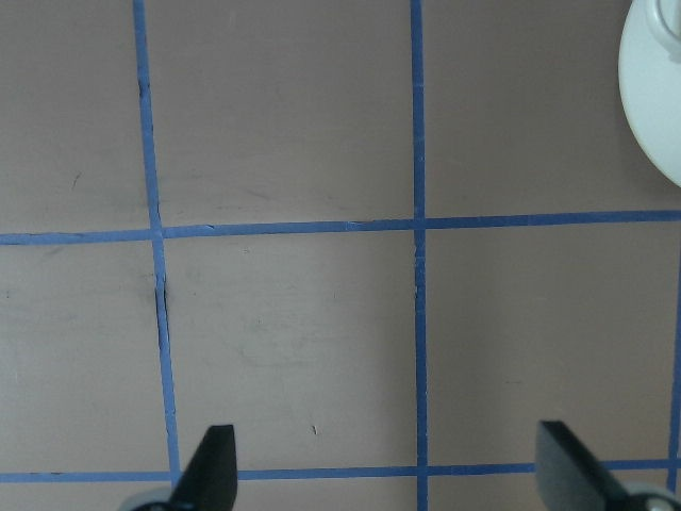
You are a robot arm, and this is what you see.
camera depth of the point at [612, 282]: 44.8 cm.
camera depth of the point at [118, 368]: 46.8 cm.
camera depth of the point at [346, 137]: 43.5 cm.
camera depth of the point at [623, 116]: 42.9 cm.
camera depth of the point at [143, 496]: 48.5 cm.
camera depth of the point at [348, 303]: 45.5 cm.
